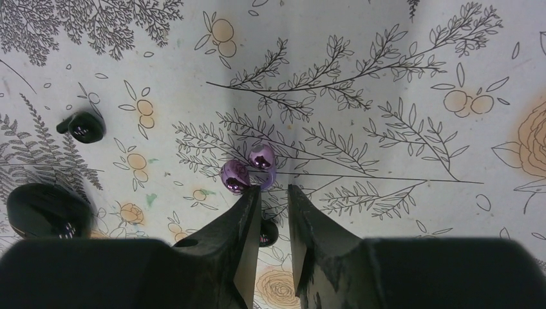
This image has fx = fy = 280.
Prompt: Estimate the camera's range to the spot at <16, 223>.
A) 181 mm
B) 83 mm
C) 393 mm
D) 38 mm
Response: A)

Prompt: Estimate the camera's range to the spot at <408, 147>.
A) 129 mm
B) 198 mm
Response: A)

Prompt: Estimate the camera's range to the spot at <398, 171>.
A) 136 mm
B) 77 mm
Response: A)

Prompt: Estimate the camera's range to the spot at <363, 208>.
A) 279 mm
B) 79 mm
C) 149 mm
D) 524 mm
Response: C)

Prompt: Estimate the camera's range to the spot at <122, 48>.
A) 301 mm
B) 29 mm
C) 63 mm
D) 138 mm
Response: D)

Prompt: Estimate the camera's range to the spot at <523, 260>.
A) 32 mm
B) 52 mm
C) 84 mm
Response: A)

